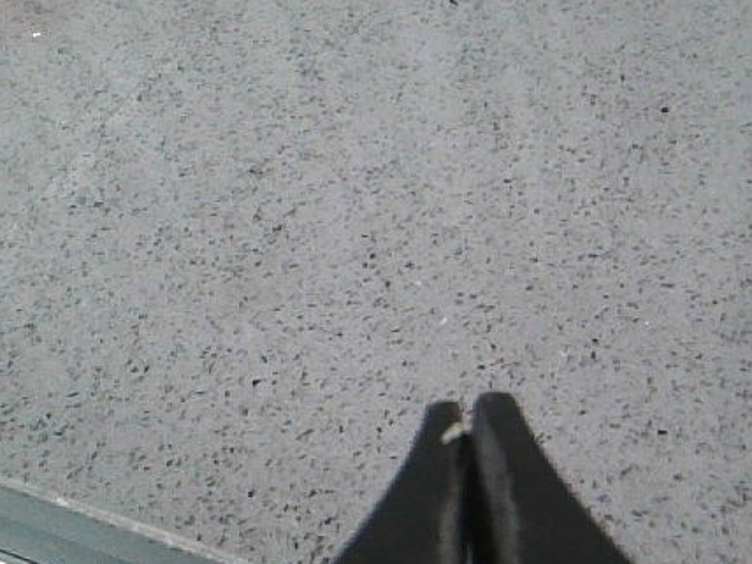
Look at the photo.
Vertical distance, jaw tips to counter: 13.1 cm
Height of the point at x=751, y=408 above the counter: 0.0 cm
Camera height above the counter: 23.9 cm
